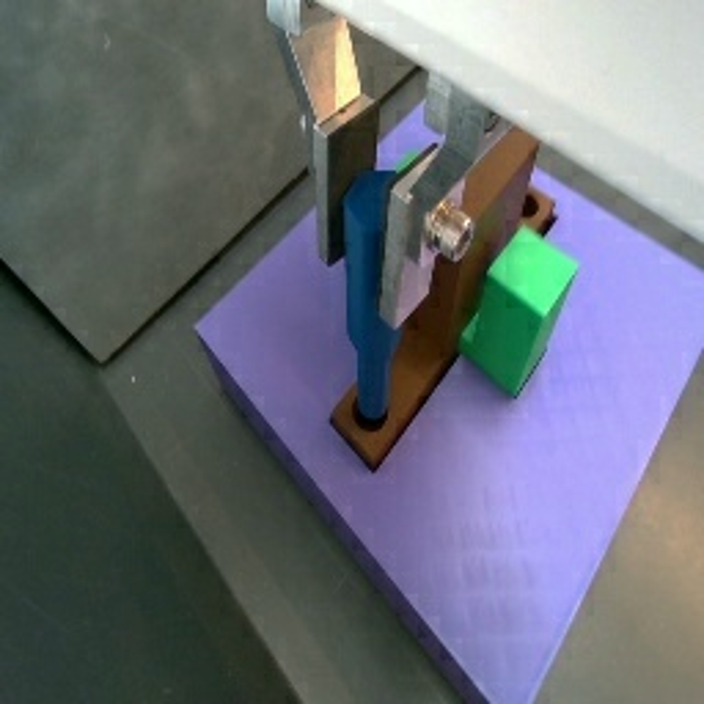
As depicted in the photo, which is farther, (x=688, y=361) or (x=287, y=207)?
(x=287, y=207)

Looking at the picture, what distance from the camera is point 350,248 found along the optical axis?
0.481 feet

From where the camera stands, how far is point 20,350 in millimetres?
249

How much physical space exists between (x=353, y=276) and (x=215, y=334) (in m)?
0.140

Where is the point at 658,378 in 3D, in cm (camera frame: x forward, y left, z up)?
(23.0, -17.0, -0.9)

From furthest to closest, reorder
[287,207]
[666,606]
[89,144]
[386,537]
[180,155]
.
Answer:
[287,207] → [180,155] → [89,144] → [666,606] → [386,537]

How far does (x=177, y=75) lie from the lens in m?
0.339

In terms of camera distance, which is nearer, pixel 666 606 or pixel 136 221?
pixel 666 606

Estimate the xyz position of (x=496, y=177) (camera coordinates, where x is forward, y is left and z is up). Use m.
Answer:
(0.190, -0.068, 0.059)

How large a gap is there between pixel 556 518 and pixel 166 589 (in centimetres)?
18.8

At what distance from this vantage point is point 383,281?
0.137m

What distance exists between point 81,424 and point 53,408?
0.059 ft

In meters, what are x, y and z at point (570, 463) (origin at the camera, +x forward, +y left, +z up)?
(0.214, -0.114, -0.041)

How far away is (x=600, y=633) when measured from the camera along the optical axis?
0.751 ft

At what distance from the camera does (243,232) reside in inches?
14.89

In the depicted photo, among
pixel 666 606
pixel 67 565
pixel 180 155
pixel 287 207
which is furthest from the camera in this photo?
pixel 287 207

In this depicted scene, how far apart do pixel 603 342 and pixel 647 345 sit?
2.3 centimetres

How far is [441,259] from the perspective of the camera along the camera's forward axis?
0.196m

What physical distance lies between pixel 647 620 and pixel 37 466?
311 millimetres

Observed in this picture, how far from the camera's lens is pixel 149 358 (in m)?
0.328

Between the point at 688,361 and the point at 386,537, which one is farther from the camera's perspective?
the point at 688,361

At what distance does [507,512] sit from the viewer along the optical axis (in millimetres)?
207

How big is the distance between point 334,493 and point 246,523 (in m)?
0.080
